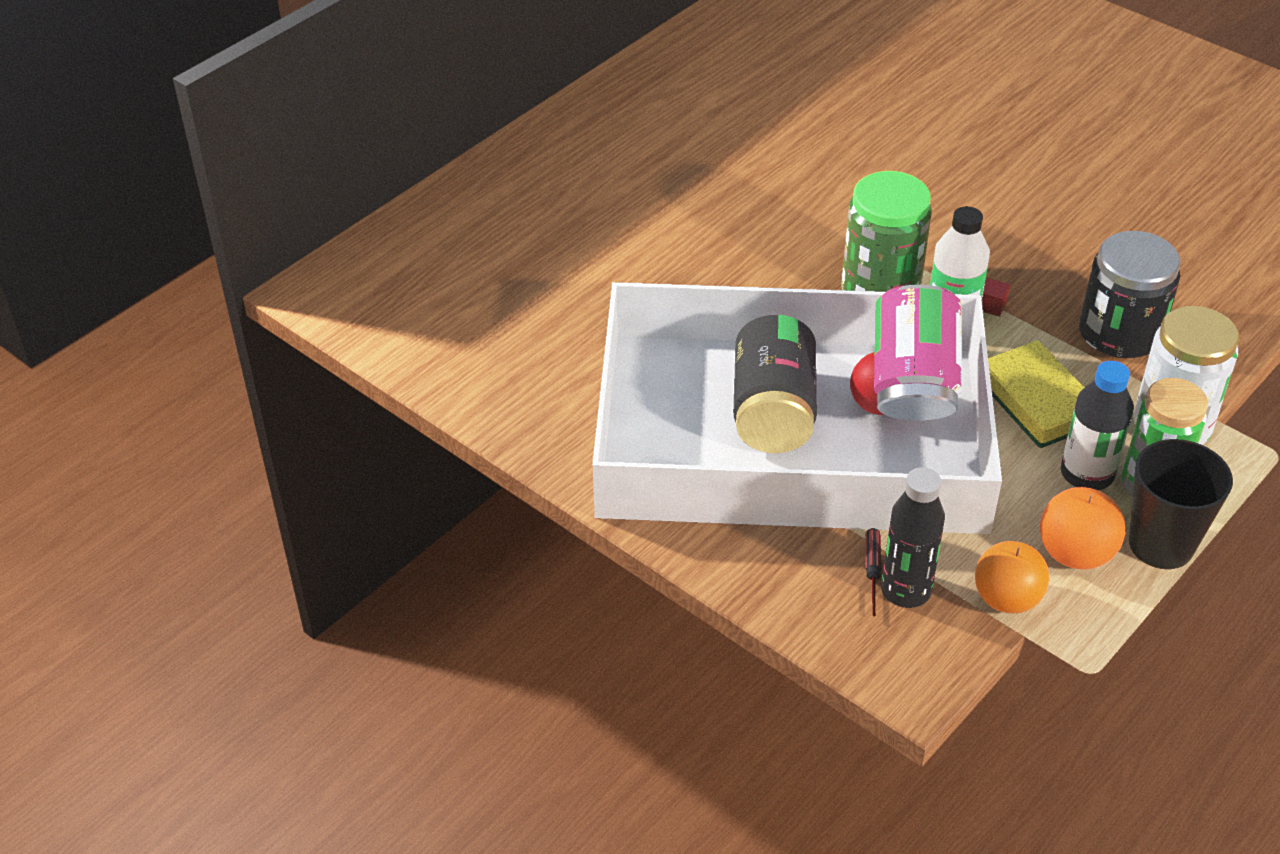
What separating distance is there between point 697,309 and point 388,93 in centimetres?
43.7

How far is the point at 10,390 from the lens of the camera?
105.56 inches

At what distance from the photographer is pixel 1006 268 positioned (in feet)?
6.355

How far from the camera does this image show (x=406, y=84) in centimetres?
195.5

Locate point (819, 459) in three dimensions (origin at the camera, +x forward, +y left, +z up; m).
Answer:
(1.731, -0.179, -0.032)

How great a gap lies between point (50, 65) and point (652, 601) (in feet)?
3.742

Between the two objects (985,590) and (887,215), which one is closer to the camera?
(985,590)

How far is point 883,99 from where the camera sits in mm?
2164

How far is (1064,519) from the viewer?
5.229 feet

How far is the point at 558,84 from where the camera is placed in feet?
7.132

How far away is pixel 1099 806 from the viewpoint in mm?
2152

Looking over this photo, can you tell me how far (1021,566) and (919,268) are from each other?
0.419 m

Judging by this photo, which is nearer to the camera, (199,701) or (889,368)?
(889,368)

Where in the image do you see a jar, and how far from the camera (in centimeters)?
[1129,293], 176.8 centimeters

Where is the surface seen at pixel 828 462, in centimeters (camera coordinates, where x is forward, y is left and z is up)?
(172.8, -18.7, -3.5)

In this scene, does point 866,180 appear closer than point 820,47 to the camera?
Yes

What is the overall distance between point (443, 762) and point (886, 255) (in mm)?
877

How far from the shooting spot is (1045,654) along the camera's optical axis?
7.595 ft
